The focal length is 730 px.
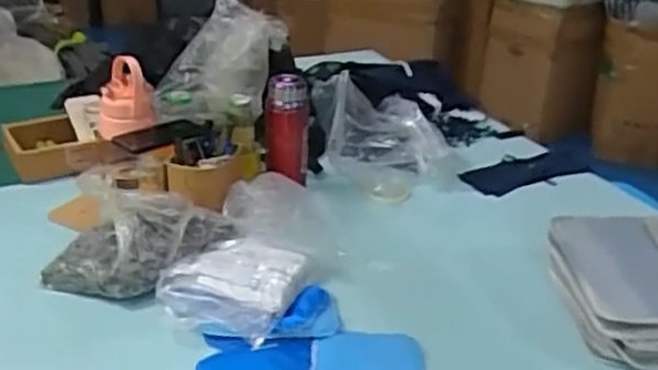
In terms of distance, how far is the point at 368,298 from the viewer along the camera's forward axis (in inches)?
44.59

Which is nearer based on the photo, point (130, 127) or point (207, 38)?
point (130, 127)

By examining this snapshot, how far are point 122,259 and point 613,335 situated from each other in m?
0.675

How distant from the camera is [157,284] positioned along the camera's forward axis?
1.041 metres

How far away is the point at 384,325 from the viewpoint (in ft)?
3.646

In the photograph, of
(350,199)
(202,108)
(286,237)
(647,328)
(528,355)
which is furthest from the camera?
(202,108)

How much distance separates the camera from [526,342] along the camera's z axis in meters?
1.047

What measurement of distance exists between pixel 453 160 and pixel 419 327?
0.408m

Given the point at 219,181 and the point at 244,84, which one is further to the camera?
the point at 244,84

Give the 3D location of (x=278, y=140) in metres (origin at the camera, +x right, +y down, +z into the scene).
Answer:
(-0.090, -0.080, 1.299)

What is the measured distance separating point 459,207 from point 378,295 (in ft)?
0.843

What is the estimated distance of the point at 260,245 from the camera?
1.135 meters

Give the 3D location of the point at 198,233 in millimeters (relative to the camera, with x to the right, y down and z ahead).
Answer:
(-199, 74, 1108)

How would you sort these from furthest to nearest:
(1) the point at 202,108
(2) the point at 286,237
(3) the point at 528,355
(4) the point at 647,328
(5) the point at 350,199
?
(1) the point at 202,108 → (5) the point at 350,199 → (2) the point at 286,237 → (3) the point at 528,355 → (4) the point at 647,328

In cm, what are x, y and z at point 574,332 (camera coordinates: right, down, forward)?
(34.8, 21.0, 103.7)

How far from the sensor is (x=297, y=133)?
50.04 inches

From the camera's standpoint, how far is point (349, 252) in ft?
3.920

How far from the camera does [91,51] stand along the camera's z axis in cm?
208.0

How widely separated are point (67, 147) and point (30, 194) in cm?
10.5

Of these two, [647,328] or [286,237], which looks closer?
[647,328]

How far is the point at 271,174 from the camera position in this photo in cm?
128.1

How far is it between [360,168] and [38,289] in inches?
25.40

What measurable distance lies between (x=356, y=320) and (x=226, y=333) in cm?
22.4
